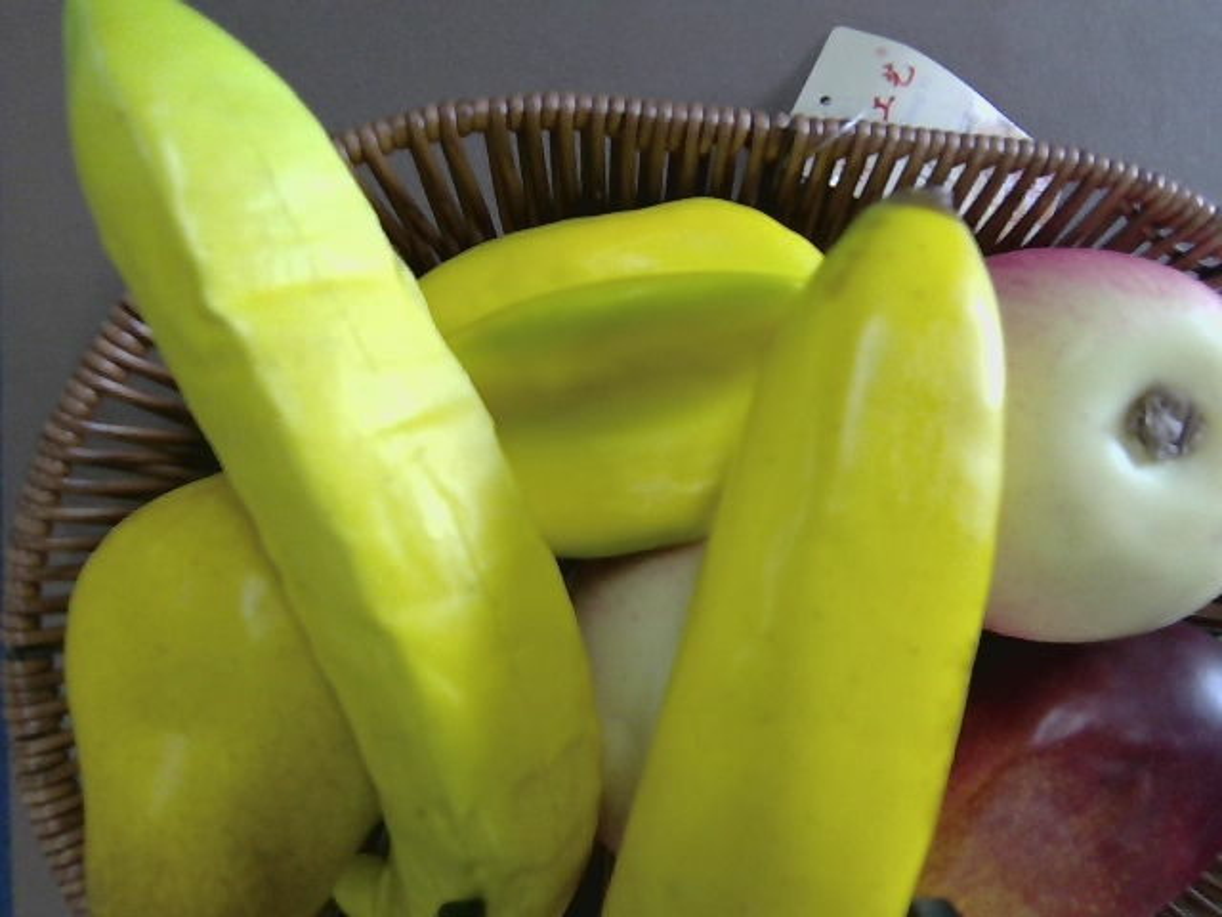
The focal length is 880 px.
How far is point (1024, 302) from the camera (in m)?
0.160
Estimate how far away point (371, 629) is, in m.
0.123
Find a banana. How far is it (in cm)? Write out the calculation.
Position in the image: (804, 746)
Endpoints: (709, 542), (979, 620)
Apparent size = sqrt((979 - 709)^2 + (620 - 542)^2) = 281 px
Actual size ≈ 3.3 cm
Depth = focal length * actual size / apparent size = 880 * 3.3 / 281 = 10.3 cm
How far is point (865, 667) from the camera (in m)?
0.101
